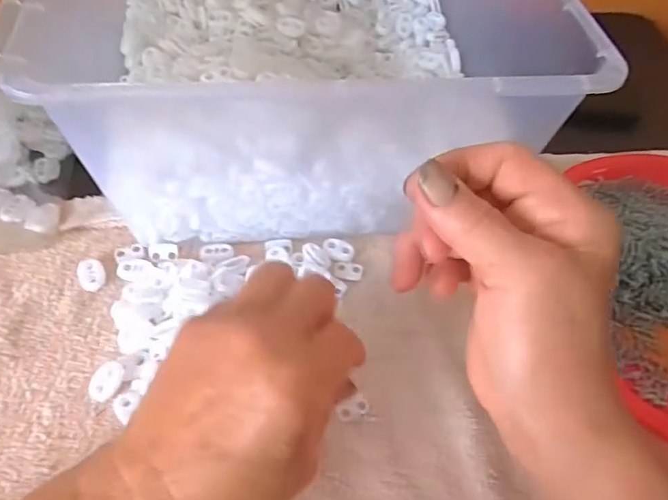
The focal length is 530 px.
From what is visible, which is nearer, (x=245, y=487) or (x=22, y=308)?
(x=245, y=487)

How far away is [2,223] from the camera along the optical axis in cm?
35.8

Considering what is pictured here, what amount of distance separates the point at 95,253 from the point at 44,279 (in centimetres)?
3.4

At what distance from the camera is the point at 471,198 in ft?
0.71

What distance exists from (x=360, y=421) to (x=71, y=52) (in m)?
0.28

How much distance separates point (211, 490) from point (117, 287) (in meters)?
0.19

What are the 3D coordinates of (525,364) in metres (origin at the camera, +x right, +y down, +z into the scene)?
(0.072, 0.043, 0.199)

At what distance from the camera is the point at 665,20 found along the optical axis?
61.6cm

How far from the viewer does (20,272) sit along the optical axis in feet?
1.12

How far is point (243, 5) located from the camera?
42.0 centimetres

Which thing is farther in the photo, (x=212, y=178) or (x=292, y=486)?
(x=212, y=178)

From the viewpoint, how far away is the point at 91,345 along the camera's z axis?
12.44 inches

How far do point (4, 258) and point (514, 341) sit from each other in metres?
0.32

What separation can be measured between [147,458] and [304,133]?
197 millimetres

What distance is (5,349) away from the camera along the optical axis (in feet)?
1.02

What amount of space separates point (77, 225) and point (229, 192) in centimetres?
12.3

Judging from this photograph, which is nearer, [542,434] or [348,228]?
[542,434]

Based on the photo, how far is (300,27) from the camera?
420mm

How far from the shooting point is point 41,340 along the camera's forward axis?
315 mm

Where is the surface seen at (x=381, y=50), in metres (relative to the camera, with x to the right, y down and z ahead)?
(0.041, -0.173, 0.457)

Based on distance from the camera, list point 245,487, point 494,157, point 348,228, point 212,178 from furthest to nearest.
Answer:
point 348,228 → point 212,178 → point 494,157 → point 245,487

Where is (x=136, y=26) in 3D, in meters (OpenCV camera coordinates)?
(-0.151, -0.171, 0.405)

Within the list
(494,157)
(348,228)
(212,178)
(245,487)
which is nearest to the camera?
(245,487)
